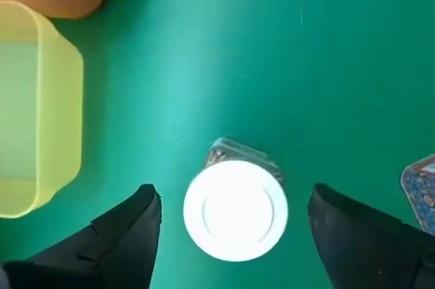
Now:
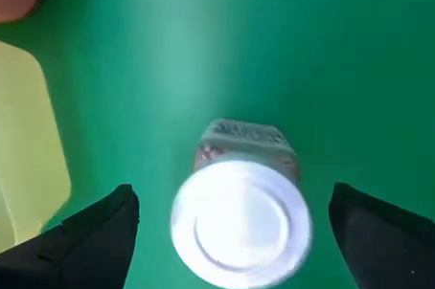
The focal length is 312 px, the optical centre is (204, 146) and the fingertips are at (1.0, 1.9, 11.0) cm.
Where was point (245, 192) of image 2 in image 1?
[247, 187]
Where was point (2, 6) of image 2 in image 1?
[71, 5]
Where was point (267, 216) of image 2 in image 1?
[261, 206]
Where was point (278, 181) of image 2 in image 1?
[271, 184]
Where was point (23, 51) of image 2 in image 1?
[75, 48]
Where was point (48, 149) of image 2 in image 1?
[71, 130]
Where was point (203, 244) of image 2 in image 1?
[207, 221]
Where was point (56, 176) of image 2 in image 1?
[72, 155]
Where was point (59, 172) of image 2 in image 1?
[74, 151]
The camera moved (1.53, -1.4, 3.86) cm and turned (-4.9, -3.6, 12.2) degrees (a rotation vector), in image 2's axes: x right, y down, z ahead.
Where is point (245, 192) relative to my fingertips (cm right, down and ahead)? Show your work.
In image 1: (247, 187)
Lens distortion: small
Corrected for the turn = (247, 187) rotated by (4.9, 3.6, -12.2) degrees = (272, 148)
Parallax in y = 148 - 192 = -44 px
Pixels from centre = 148 - 146 = 2 px
Depth = (focal length · move down - pixels from centre · move ahead) / parallax = (312 · (-1.4) - 2 · 3.86) / (-44) = (-436.8 - 7.72) / (-44) = -444.52 / (-44) = 10.1 cm
Right of the camera = (x - centre x) · depth / focal length = (245 - 204) · 10.1 / 312 = 1.3 cm
Down from the camera = (y - centre y) · depth / focal length = (192 - 146) · 10.1 / 312 = 1.5 cm
From the fingertips = (right, down, depth) - fingertips = (1.3, 1.5, 10.1) - (1.0, 1.9, 11.0) = (0.3, -0.4, -0.9) cm
Is that point where the fingertips would close? yes
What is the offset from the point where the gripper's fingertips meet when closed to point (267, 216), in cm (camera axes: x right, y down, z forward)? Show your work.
In image 1: (261, 206)
Lens distortion: small
Corrected for the turn = (261, 206) rotated by (4.9, 3.6, -12.2) degrees = (289, 164)
Parallax in y = 164 - 216 = -52 px
Pixels from centre = 164 - 146 = 18 px
Depth = (focal length · move down - pixels from centre · move ahead) / parallax = (312 · (-1.4) - 18 · 3.86) / (-52) = (-436.8 - 69.48) / (-52) = -506.28 / (-52) = 9.7 cm
Right of the camera = (x - centre x) · depth / focal length = (267 - 204) · 9.7 / 312 = 2.0 cm
Down from the camera = (y - centre y) · depth / focal length = (216 - 146) · 9.7 / 312 = 2.2 cm
From the fingertips = (right, down, depth) - fingertips = (2.0, 2.2, 9.7) - (1.0, 1.9, 11.0) = (1.0, 0.3, -1.3) cm
Is that point where the fingertips would close? yes
